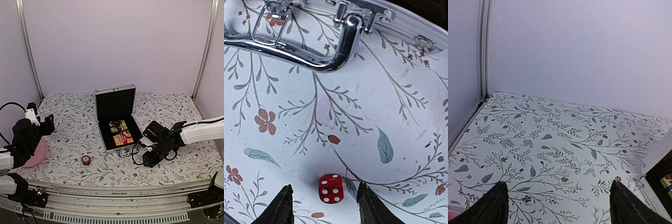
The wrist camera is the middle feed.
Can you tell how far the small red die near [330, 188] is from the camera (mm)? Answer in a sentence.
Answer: The estimated depth of the small red die near [330, 188] from the camera is 95mm.
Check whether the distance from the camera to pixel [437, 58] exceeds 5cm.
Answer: Yes
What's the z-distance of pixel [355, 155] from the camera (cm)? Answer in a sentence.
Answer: The camera is separated from pixel [355, 155] by 10.4cm.
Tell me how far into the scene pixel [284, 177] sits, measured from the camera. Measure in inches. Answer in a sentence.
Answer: Pixel [284, 177] is at a depth of 4.3in.
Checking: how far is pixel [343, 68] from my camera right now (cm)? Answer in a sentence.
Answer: In camera coordinates, pixel [343, 68] has a depth of 9.6cm.
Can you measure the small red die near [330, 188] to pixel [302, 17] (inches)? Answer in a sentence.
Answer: The vector from the small red die near [330, 188] to pixel [302, 17] has a length of 4.5in.
